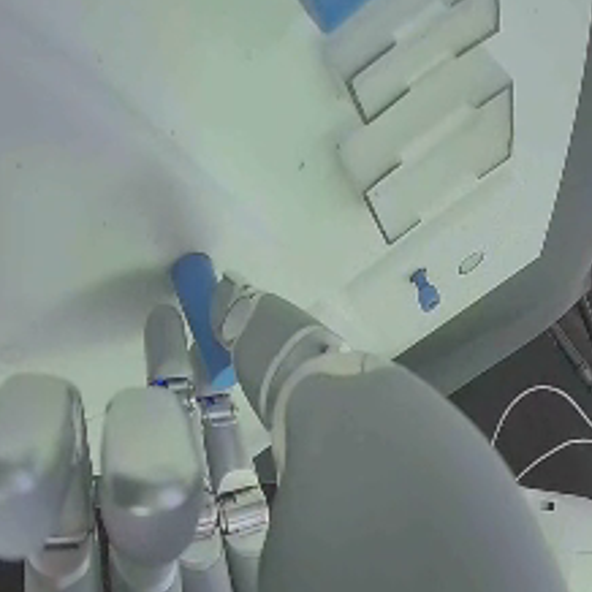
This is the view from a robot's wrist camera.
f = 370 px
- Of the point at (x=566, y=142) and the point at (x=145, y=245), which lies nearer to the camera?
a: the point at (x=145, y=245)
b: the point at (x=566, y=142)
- a
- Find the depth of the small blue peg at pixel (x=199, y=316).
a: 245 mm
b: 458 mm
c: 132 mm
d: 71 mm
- c
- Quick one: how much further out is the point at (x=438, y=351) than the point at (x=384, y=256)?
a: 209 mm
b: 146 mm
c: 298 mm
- a
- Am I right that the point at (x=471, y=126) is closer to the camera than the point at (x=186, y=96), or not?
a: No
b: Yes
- a
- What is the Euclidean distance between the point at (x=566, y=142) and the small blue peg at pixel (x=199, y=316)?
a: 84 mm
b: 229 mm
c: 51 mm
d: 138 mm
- b
